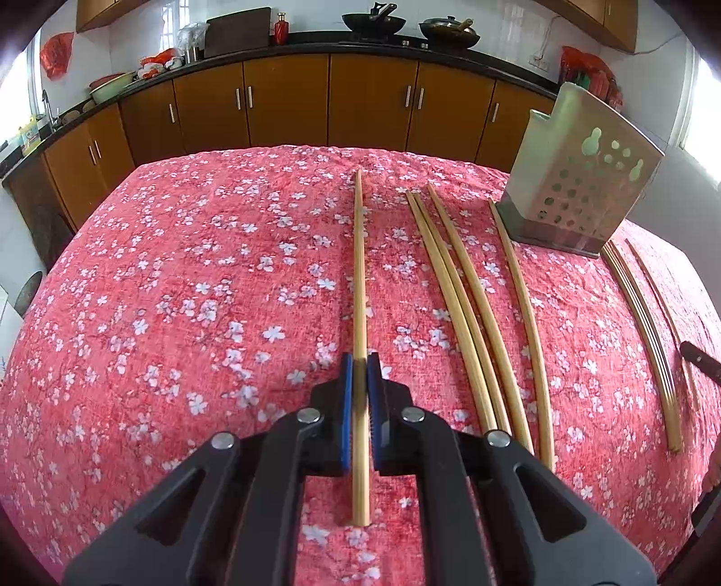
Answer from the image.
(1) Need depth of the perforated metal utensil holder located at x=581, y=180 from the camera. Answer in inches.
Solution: 5.9 inches.
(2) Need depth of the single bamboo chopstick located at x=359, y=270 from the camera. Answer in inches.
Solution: 6.5 inches.
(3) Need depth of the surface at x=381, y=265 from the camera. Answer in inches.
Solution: 6.8 inches.
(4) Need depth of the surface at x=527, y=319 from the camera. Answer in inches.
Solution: 5.9 inches.
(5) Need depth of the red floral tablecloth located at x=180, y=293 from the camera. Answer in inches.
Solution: 5.8 inches.
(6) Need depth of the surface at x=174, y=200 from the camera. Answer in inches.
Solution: 8.3 inches.
